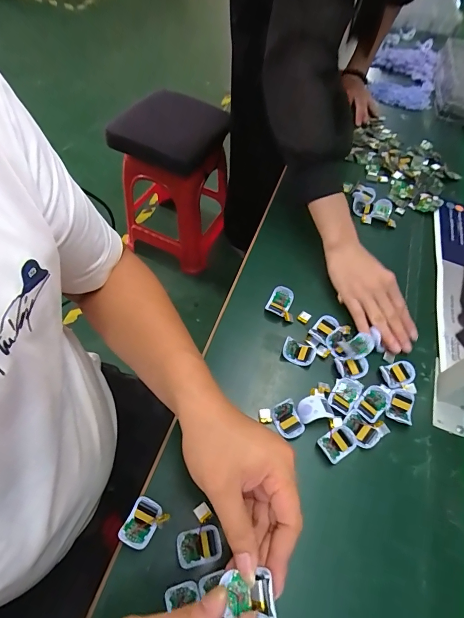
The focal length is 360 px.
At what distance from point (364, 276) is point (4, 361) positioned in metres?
0.429

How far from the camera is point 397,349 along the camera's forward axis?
1.546 ft

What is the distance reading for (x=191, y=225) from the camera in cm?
133.3

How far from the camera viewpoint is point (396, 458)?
1.369 ft

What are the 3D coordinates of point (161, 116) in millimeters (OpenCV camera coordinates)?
(-261, -708, 1316)

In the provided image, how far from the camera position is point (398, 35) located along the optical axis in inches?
41.85

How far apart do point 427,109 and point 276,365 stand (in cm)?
77.8

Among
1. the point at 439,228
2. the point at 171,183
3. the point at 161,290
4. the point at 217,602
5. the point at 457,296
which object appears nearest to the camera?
the point at 217,602

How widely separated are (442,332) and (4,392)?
1.721ft

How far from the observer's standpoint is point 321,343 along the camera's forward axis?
48.2cm

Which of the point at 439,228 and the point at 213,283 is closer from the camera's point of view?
the point at 439,228

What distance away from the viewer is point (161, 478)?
0.458m

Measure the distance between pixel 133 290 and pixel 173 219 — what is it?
4.554ft

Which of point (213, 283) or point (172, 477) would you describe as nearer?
point (172, 477)

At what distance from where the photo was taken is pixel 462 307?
1.769 feet

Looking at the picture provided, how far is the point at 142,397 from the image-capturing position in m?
0.582

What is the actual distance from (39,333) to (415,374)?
1.409 feet

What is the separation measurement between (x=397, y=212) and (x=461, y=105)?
0.385 meters

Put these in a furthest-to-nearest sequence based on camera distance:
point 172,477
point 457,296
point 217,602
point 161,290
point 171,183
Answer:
point 171,183, point 457,296, point 172,477, point 161,290, point 217,602

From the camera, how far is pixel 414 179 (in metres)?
0.691

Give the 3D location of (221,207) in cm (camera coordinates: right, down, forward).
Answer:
(-4.5, -45.1, 158.5)

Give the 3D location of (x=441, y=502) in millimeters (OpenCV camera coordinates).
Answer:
(231, 213, 393)
